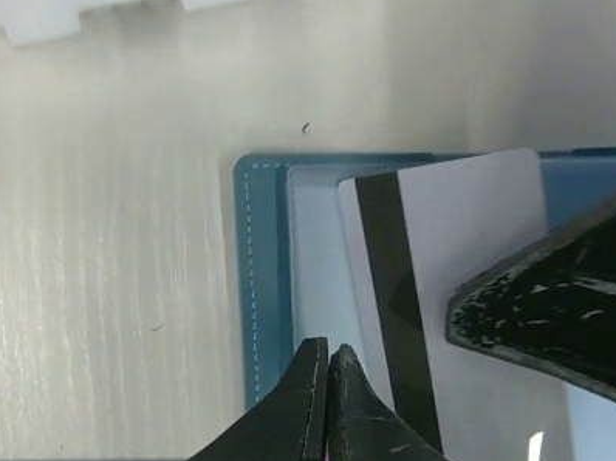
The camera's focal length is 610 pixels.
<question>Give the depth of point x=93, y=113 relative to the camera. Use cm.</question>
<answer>Roughly 16.3 cm.</answer>
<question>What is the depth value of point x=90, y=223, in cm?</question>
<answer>Roughly 16.4 cm.</answer>
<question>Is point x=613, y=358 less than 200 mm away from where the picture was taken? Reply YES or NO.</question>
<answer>YES.</answer>
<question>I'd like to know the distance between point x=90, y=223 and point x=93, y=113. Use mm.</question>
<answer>Roughly 29 mm.</answer>
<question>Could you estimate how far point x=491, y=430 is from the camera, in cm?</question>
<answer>Roughly 15.9 cm.</answer>
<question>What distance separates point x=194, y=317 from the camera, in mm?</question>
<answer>Roughly 169 mm.</answer>
